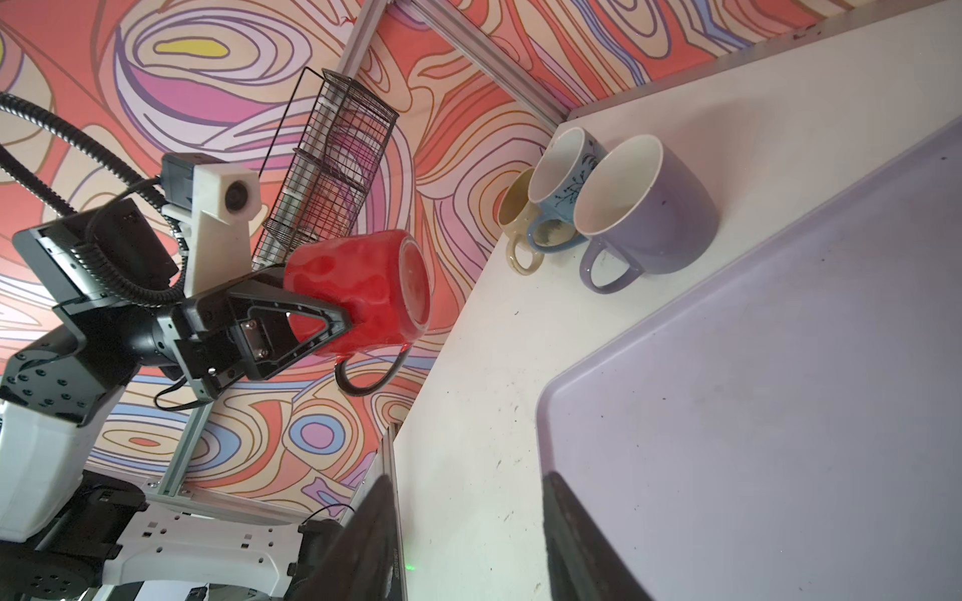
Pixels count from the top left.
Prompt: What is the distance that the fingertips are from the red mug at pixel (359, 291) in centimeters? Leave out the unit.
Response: 16.4

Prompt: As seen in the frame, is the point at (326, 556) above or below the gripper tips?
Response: below

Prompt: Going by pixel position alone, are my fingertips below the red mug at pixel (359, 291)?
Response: yes

